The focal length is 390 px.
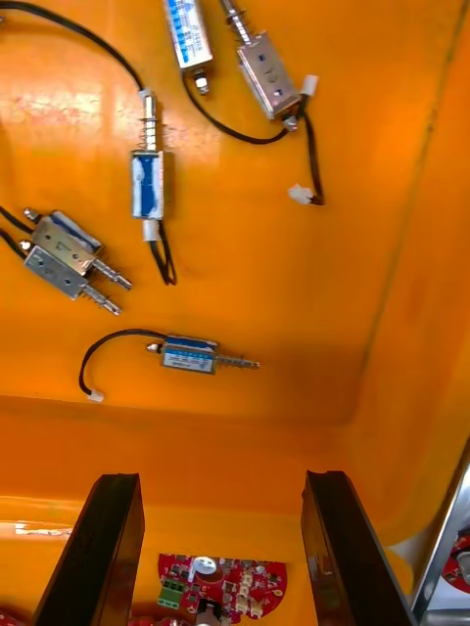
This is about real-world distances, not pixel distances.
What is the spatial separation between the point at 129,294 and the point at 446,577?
1.021 feet

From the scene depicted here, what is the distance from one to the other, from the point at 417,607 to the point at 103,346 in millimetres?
276

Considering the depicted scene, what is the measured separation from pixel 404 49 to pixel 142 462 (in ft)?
0.761

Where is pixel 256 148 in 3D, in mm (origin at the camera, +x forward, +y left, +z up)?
(182, -14, 74)

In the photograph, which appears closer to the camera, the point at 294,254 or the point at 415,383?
the point at 415,383

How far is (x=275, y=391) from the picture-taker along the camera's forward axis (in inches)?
8.99

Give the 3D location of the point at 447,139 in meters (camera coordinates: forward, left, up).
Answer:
(0.171, -0.100, 0.074)

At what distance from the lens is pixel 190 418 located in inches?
9.06

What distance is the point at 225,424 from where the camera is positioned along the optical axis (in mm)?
230

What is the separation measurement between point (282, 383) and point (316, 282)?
0.211ft

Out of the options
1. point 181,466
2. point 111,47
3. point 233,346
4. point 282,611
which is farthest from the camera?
point 282,611

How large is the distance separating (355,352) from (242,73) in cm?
15.6

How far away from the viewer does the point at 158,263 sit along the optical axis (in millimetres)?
161

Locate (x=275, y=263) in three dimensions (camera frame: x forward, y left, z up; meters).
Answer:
(0.201, -0.026, 0.021)

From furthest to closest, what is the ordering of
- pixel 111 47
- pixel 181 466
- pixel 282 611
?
1. pixel 282 611
2. pixel 181 466
3. pixel 111 47

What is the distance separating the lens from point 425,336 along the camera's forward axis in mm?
172

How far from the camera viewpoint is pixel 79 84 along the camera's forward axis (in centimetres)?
17.0

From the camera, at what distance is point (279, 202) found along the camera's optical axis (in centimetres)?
19.1

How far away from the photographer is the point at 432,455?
0.541 feet

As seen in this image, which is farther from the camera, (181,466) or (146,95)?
(181,466)

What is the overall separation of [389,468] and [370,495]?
17mm

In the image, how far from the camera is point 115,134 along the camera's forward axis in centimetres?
17.8

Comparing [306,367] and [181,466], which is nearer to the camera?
[181,466]
